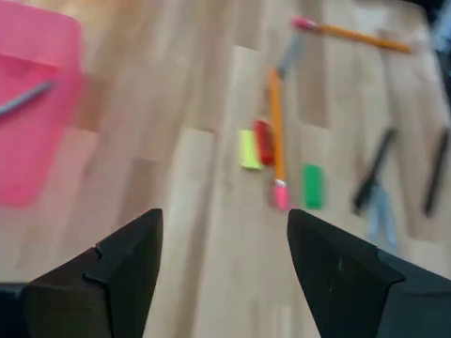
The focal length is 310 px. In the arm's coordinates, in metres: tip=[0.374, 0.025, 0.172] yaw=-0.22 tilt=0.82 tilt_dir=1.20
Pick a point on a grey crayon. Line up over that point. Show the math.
Grey crayon: at (1, 111)
Going straight down, the gripper lands at: (183, 283)
Error right in the image ~ -0.190 m
Error up in the image ~ 0.159 m
Image right, in the arm's axes = (cos(yaw), sin(yaw)) = (cos(-0.22), sin(-0.22)) = (0.976, -0.218)
Image up, in the arm's axes = (-sin(yaw), cos(yaw)) = (0.218, 0.976)
Move = error right * image right + error up * image up = -0.190 * (0.976, -0.218) + 0.159 * (0.218, 0.976) = (-0.151, 0.197) m
Goal = tip + move = (0.374, 0.025) + (-0.151, 0.197) = (0.223, 0.222) m
Length of the move = sqrt((-0.151)**2 + 0.197**2) = 0.248 m
Lined up before moving (within 0.02 m)? 0.248 >= 0.02, so no
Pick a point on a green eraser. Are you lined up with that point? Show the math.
Green eraser: at (312, 170)
Going straight down, the gripper lands at: (183, 283)
Error right in the image ~ 0.143 m
Error up in the image ~ 0.122 m
Image right, in the arm's axes = (cos(yaw), sin(yaw)) = (cos(-0.22), sin(-0.22)) = (0.976, -0.218)
Image up, in the arm's axes = (-sin(yaw), cos(yaw)) = (0.218, 0.976)
Move = error right * image right + error up * image up = 0.143 * (0.976, -0.218) + 0.122 * (0.218, 0.976) = (0.166, 0.088) m
Goal = tip + move = (0.374, 0.025) + (0.166, 0.088) = (0.540, 0.113) m
Length of the move = sqrt(0.166**2 + 0.088**2) = 0.188 m
Lined up (within 0.02 m)? 0.188 >= 0.02, so no
